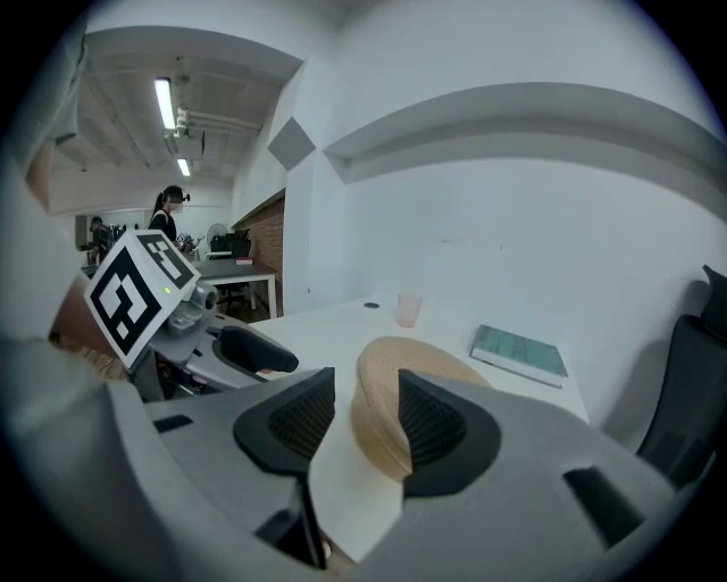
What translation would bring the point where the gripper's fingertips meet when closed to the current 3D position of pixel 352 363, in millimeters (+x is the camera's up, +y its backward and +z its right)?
(-112, -240, -18)

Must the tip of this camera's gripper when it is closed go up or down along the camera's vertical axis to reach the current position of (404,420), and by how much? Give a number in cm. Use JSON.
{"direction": "down", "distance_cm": 3.5}

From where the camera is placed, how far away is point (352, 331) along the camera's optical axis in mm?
486

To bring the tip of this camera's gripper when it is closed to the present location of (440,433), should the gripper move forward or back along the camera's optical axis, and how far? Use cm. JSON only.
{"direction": "back", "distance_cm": 4.4}

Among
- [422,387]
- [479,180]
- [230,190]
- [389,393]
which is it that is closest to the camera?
[422,387]

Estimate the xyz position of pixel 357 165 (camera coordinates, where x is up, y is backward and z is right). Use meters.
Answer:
(0.621, -0.778, -0.036)

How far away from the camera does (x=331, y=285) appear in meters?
0.95

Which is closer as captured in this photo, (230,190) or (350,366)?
(350,366)

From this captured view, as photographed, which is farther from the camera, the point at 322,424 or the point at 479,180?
the point at 479,180

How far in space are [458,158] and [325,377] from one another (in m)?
0.69

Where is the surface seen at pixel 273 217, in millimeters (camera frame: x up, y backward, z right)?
(798, -1797, -1068)

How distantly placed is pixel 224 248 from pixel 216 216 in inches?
101.25

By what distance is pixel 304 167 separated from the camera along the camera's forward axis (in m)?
0.81

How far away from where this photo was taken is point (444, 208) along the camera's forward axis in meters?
0.53

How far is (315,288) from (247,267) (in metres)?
1.01

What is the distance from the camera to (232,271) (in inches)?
49.19

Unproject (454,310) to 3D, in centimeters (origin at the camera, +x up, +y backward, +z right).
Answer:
(-8.7, -54.9, 31.3)

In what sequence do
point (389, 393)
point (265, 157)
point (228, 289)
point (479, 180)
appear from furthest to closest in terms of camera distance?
point (228, 289) > point (265, 157) > point (479, 180) > point (389, 393)

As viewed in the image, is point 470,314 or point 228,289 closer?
point 470,314

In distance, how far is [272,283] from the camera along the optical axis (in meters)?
1.37

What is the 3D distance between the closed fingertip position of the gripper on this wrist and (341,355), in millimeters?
289

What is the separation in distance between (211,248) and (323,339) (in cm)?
604.2

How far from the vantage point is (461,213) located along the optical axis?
1.613 ft

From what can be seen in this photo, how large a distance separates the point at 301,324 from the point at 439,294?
1.556 ft

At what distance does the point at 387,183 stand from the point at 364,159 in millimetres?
227

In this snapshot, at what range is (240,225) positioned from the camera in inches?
146.05

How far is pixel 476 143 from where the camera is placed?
40.4cm
